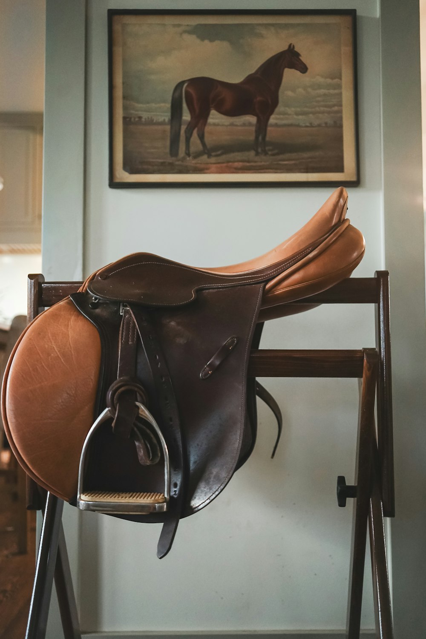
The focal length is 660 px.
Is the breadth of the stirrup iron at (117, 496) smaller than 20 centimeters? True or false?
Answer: True.
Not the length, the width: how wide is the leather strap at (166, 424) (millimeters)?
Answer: Maybe 27 millimeters.
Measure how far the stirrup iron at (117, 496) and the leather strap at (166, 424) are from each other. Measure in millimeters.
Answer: I'd say 117 millimeters.
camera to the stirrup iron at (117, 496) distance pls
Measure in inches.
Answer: About 35.1 inches from the camera.
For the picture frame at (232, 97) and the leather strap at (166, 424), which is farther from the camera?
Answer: I'd go with the picture frame.
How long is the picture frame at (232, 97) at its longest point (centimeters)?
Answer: It measures roughly 48.4 centimeters.
